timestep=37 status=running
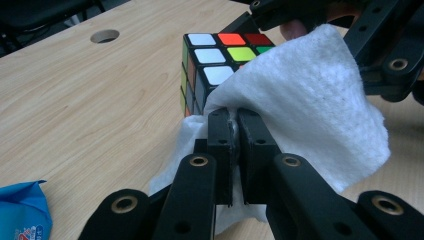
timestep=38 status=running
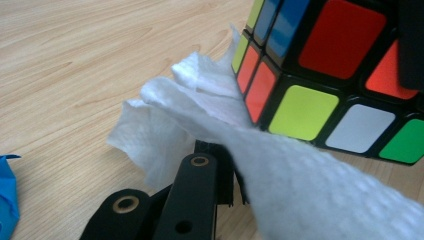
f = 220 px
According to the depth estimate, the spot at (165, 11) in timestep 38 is 11 inches from the camera.
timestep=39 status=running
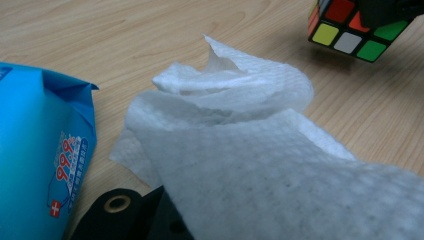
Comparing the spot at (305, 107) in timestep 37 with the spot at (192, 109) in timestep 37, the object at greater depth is the spot at (192, 109) in timestep 37.
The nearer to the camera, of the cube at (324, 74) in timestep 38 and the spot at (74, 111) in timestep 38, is the cube at (324, 74) in timestep 38.
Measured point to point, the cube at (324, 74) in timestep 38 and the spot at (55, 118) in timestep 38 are 8 inches apart.
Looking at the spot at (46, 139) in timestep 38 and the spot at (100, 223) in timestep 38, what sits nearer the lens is the spot at (100, 223) in timestep 38.
